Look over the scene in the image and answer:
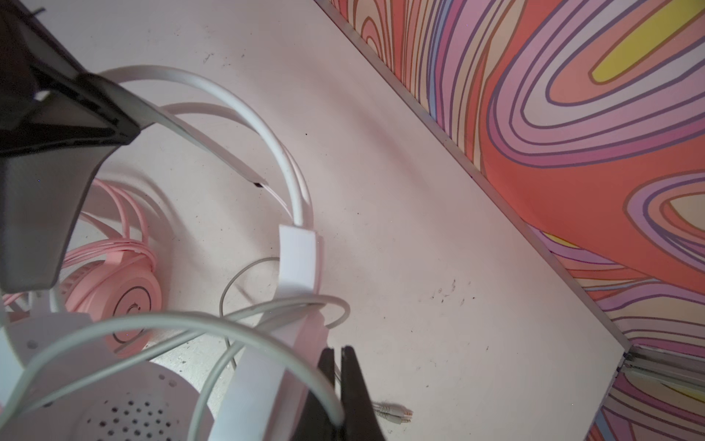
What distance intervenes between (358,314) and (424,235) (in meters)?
0.15

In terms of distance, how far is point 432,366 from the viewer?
35.9 centimetres

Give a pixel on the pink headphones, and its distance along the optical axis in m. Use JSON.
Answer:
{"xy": [129, 298], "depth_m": 0.251}

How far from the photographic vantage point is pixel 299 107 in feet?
1.28

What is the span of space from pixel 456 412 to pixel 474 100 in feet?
1.43

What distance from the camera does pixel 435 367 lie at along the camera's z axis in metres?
0.36

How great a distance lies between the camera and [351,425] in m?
0.06

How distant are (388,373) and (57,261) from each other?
0.36 m

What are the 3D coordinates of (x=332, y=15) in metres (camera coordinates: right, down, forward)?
(-0.011, -0.345, 0.447)

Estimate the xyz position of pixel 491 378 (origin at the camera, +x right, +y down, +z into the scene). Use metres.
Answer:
(0.232, 0.225, 0.372)

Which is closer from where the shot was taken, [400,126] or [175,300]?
[175,300]

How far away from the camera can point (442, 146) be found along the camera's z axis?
430 mm

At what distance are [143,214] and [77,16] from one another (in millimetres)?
300

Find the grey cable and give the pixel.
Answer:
[267, 340]

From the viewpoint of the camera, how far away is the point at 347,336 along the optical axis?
344 millimetres

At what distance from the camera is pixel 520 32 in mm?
297

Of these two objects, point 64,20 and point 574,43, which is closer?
point 574,43

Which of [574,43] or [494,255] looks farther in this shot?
[494,255]

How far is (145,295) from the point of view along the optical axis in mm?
274
